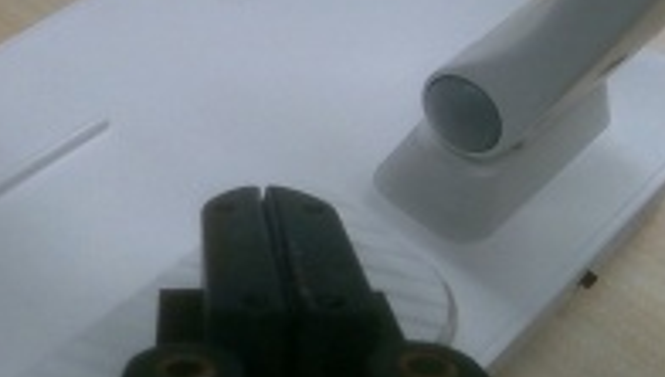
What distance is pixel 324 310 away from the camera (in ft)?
0.259

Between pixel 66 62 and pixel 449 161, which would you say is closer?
pixel 449 161

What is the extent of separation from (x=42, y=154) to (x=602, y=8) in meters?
0.100

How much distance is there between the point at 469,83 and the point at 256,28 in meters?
0.067

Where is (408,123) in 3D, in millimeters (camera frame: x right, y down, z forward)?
(14, -12, 148)

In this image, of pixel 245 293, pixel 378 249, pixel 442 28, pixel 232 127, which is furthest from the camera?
pixel 442 28

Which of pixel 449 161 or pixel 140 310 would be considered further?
pixel 449 161

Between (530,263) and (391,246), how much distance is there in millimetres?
23

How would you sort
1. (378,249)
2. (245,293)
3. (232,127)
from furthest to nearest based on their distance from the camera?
(232,127)
(378,249)
(245,293)

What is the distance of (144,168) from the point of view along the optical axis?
138 mm

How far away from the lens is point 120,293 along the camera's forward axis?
119 millimetres

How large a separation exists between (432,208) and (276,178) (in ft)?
0.094

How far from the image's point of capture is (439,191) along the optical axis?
12.8 cm

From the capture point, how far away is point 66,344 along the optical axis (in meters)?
0.109

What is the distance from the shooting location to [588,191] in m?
0.139

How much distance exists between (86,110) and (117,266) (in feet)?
0.134

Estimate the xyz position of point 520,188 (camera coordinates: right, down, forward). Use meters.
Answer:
(0.031, 0.000, 0.133)

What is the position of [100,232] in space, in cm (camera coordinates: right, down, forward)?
(-4.2, 0.8, 12.7)

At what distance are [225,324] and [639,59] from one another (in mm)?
117

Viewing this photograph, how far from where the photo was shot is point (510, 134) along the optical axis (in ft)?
0.377

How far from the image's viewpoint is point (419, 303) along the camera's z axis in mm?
118

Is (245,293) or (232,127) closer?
(245,293)

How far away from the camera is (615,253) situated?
0.154 meters
